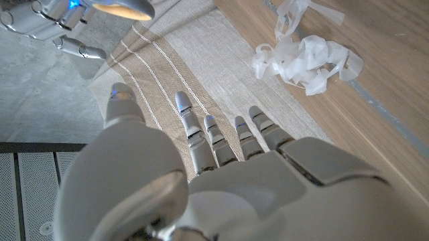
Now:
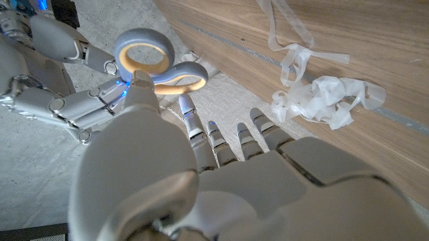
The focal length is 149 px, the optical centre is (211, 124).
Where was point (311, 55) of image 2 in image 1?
[309, 6]
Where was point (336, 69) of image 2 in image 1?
[328, 29]
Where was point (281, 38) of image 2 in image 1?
out of view
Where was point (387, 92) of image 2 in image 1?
[364, 66]
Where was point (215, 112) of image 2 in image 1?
[204, 57]
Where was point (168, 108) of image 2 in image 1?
[154, 42]
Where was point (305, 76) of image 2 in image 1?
[297, 31]
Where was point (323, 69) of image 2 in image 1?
[316, 26]
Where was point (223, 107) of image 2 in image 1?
[213, 53]
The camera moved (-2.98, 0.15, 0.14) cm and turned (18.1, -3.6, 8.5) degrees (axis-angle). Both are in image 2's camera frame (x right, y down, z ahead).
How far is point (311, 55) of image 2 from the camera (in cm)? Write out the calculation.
In image 1: (309, 6)
Lens distortion: small, but non-square pixels can throw off triangulation
Depth by eye ≈ 25.4 cm
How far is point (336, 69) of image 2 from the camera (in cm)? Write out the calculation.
In image 1: (328, 29)
Lens distortion: small, but non-square pixels can throw off triangulation
Depth by eye ≈ 24.0 cm
